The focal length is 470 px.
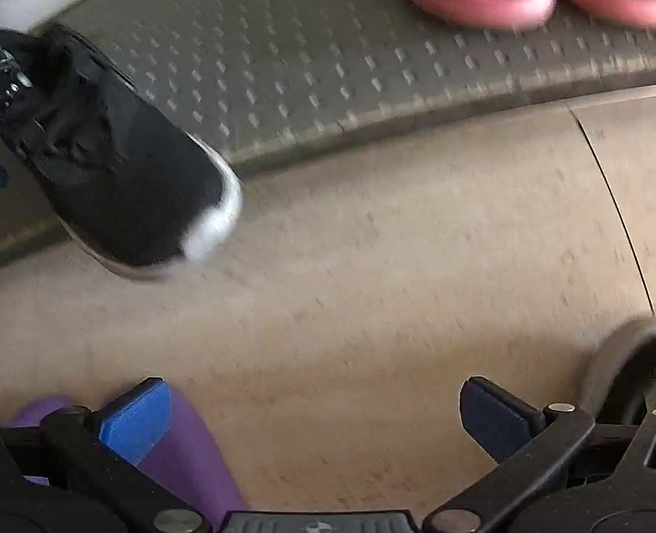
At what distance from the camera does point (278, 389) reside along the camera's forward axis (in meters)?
0.295

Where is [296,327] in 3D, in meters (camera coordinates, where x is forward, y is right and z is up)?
(0.307, -0.020, -0.039)

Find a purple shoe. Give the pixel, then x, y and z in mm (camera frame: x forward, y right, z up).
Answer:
[185,452], at (272, -88, -116)

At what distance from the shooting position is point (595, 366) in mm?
247

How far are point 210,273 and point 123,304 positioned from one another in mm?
78

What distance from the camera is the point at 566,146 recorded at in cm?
30.1

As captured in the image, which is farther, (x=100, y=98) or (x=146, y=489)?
(x=100, y=98)

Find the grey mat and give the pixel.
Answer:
[314, 31]

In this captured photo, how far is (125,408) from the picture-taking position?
9.4 cm

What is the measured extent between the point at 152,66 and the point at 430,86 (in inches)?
8.72

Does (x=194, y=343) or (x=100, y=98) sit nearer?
(x=100, y=98)

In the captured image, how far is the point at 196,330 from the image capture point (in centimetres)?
32.2

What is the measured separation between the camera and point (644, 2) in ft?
0.768

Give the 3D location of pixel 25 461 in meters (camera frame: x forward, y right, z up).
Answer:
(0.072, -0.057, -0.037)

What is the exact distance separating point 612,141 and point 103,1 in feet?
1.582

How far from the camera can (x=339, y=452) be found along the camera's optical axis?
272 millimetres

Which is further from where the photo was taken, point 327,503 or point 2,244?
point 2,244

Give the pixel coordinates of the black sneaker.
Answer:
(121, 164)

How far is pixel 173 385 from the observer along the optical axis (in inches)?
12.24

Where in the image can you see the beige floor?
(411, 267)

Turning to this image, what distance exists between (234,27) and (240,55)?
3.4 cm
